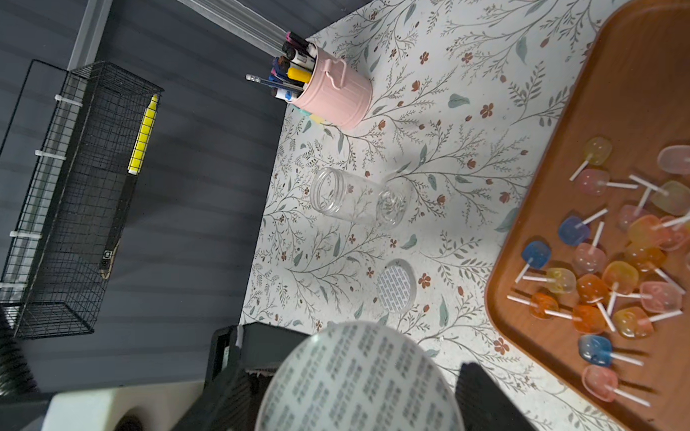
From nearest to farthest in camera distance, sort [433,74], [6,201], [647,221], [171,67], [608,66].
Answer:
[647,221] < [608,66] < [433,74] < [6,201] < [171,67]

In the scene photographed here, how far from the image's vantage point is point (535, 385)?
29.9 centimetres

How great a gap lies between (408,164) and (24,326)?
25.74 inches

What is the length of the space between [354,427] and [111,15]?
2.547ft

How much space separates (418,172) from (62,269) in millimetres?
612

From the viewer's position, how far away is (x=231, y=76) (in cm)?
75.0

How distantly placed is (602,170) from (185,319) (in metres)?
0.759

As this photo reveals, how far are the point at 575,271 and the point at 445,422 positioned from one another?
263 mm

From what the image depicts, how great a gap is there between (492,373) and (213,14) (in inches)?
30.68

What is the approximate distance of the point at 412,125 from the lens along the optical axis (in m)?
0.465

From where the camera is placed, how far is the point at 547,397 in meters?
0.291

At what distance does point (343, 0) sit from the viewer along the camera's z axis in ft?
2.059

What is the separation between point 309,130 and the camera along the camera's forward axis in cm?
67.8

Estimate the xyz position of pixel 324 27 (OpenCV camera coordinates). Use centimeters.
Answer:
(-4.6, -39.5, 72.9)

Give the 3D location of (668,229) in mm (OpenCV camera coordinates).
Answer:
(237, 9, 238)

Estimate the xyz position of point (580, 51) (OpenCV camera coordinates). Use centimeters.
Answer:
(23.0, -15.0, 30.9)

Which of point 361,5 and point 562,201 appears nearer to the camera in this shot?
point 562,201

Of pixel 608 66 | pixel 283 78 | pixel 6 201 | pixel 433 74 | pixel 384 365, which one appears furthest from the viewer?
pixel 6 201

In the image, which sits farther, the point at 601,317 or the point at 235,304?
the point at 235,304

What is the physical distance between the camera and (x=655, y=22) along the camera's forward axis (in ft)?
0.869

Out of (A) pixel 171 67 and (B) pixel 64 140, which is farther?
(A) pixel 171 67

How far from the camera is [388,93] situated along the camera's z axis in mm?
515

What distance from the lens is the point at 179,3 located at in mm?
670
